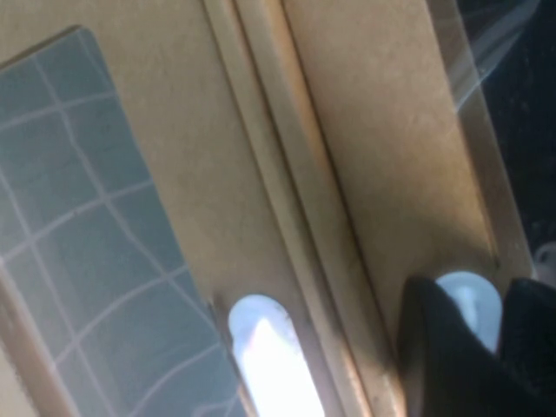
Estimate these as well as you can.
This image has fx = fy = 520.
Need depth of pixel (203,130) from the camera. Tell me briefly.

Roughly 10.9 centimetres.

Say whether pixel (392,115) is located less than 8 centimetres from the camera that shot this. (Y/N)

N

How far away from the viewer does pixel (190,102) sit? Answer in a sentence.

I'd say 10.9 centimetres.

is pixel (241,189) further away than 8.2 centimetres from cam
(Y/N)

Y

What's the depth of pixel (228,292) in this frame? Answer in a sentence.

Pixel (228,292) sits about 11.7 centimetres away.

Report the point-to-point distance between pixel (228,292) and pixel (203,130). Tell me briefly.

Close to 3.6 centimetres.

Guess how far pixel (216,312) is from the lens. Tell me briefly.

Depth: 11.8 centimetres.

